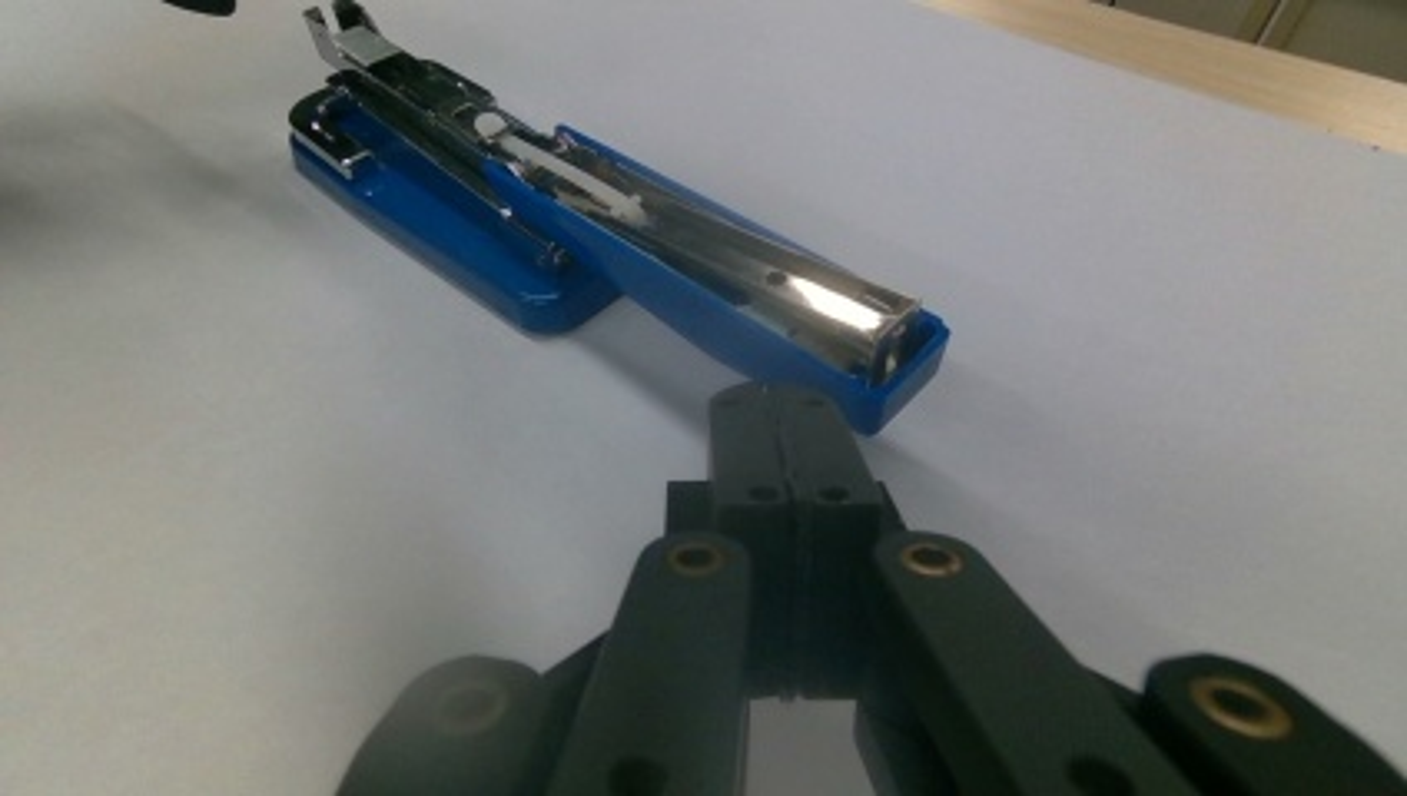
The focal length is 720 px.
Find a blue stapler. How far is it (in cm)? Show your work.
Position in the image: (549, 223)
Edge pixels: (545, 333), (635, 163)
Size in pixels = sqrt((635 - 545)^2 + (333 - 163)^2) = 192 px
Actual size: about 4.6 cm
Distance from the camera = focal length * actual size / size in pixels = 720 * 4.6 / 192 = 17.2 cm
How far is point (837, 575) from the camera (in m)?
0.075
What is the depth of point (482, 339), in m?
0.179
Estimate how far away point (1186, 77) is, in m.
0.292
